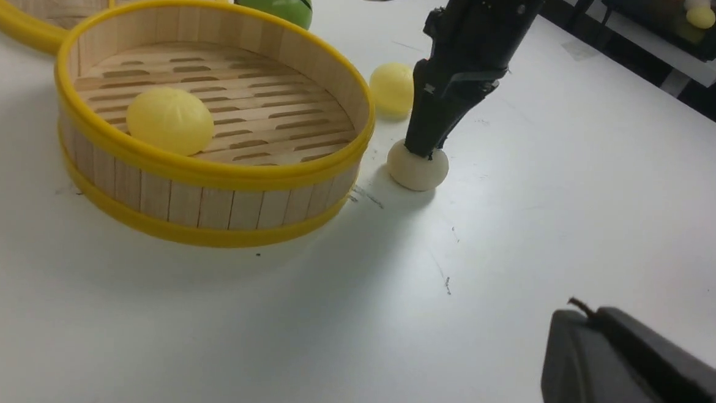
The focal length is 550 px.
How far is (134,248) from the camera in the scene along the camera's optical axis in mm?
346

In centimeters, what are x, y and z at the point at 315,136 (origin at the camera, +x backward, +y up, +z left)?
(-42.8, 5.0, 3.3)

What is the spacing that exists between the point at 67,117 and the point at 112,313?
126 mm

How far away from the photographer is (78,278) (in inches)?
12.62

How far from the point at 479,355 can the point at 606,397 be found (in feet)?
0.936

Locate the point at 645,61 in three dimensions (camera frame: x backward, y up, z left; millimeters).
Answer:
(-1097, 278, -572)

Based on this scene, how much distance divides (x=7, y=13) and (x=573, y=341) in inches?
20.03

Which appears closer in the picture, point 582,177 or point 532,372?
point 532,372

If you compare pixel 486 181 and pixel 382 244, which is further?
pixel 486 181

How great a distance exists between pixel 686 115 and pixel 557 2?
511 mm

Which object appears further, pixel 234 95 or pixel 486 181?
pixel 486 181

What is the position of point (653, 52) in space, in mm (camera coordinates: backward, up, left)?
(-1042, 282, -559)

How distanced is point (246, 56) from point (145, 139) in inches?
6.29

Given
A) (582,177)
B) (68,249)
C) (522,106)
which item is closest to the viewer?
(68,249)

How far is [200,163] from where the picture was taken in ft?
1.066

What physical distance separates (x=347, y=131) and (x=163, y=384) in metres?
0.235

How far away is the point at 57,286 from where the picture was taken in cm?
31.2

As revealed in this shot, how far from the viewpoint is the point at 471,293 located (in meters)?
0.398

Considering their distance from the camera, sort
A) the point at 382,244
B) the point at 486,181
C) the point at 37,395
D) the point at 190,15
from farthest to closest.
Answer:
the point at 486,181
the point at 190,15
the point at 382,244
the point at 37,395

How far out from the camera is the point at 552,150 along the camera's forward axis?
587 millimetres

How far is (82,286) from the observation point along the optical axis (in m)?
0.317

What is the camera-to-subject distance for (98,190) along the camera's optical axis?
13.93 inches

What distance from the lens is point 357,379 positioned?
0.320 meters
